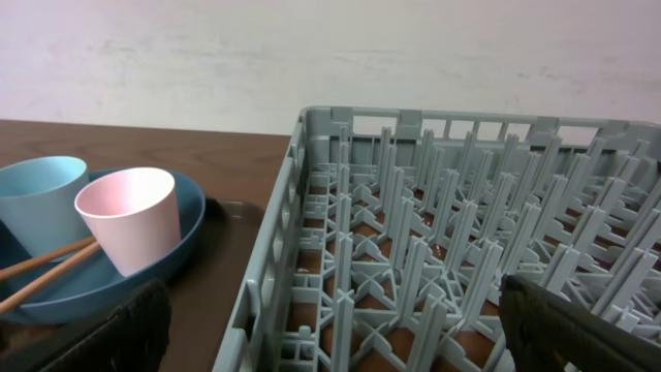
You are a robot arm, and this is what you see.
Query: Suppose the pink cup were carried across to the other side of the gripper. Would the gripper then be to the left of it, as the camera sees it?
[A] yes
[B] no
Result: A
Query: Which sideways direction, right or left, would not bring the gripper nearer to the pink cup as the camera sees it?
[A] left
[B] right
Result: B
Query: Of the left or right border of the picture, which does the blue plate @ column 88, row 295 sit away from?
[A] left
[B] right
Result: B
